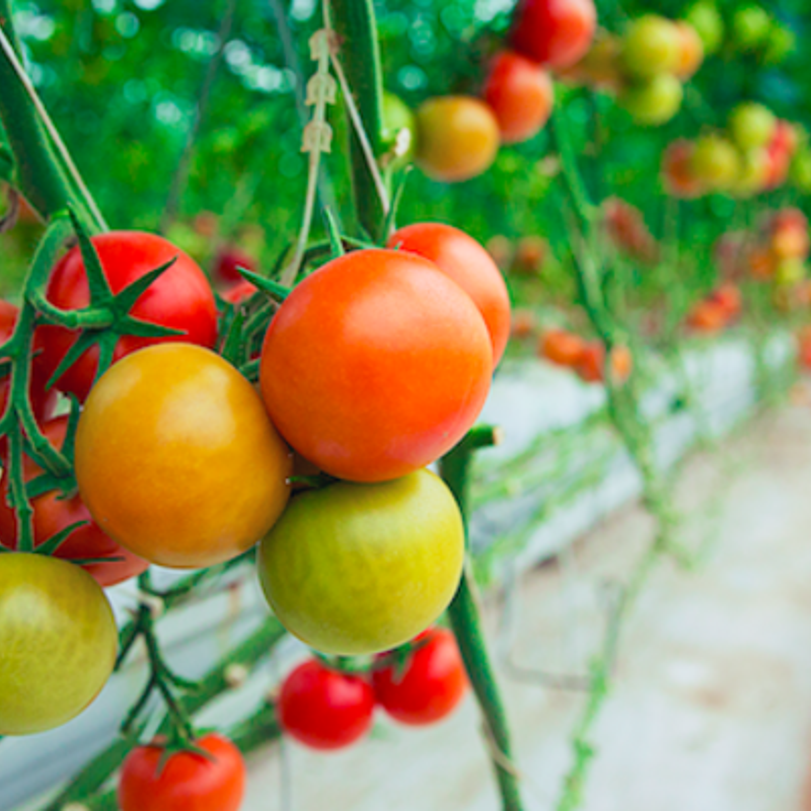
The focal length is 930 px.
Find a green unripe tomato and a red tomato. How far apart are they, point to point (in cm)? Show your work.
Green unripe tomato: at (363, 562), depth ≈ 24.9 cm
Red tomato: at (376, 365), depth ≈ 23.5 cm
Offset across the image ≈ 5.3 cm
Depth offset = 24.9 - 23.5 = 1.4 cm
Straight-line distance = √(offset across the image² + depth offset²) = √(5.3² + 1.4²) = 5.5 cm
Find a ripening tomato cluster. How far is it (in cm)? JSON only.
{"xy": [165, 467], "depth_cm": 22.7}
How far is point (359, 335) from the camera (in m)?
0.232
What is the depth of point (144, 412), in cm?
22.6
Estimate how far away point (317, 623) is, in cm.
26.0
